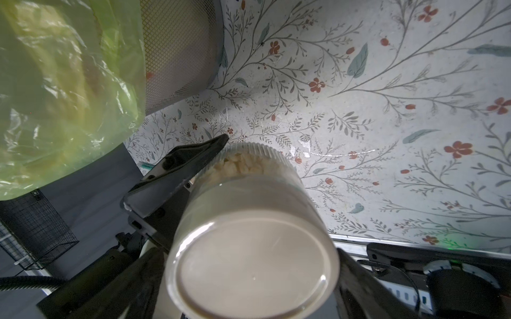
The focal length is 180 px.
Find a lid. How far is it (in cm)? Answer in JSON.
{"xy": [258, 267], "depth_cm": 8.0}
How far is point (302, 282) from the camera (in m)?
0.084
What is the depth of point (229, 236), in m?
0.072
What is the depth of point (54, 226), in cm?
53.8
